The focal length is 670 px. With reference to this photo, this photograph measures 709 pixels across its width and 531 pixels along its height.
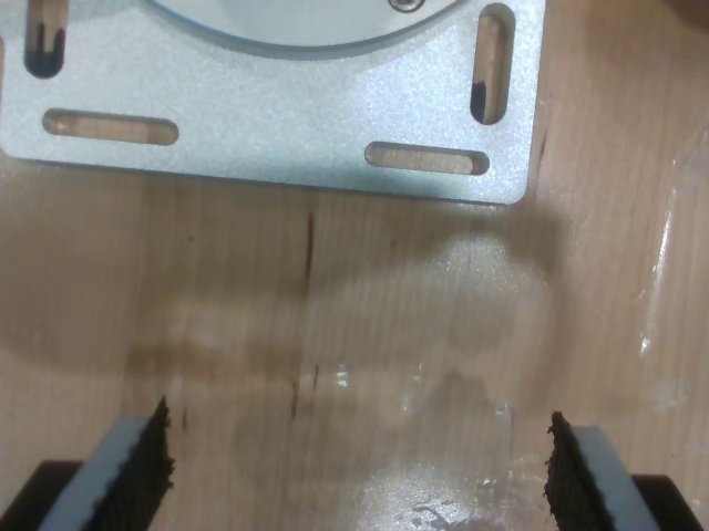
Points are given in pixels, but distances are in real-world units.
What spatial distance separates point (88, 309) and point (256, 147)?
0.059 meters

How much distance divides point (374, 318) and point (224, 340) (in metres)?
0.039

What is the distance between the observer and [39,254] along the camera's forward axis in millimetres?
168

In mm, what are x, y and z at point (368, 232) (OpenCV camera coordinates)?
(1, -8, 175)

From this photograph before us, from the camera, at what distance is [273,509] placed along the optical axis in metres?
0.179

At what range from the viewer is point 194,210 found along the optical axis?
0.171m

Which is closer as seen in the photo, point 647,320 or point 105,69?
point 105,69

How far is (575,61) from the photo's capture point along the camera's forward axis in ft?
0.579

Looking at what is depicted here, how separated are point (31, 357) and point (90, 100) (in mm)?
66

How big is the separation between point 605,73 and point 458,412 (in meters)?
0.097

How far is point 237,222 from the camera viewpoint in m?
0.172

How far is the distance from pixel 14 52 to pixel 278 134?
0.064 meters

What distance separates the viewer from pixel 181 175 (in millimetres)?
169

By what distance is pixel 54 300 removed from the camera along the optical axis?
0.169 metres

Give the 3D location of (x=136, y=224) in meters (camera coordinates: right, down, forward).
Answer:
(-0.057, -0.010, 0.170)

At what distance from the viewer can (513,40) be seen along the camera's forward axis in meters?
0.170

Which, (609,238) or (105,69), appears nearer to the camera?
(105,69)

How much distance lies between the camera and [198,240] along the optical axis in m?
0.172

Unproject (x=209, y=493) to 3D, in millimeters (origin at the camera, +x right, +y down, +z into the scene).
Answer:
(-40, 60, 177)

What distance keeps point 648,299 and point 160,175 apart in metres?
0.133
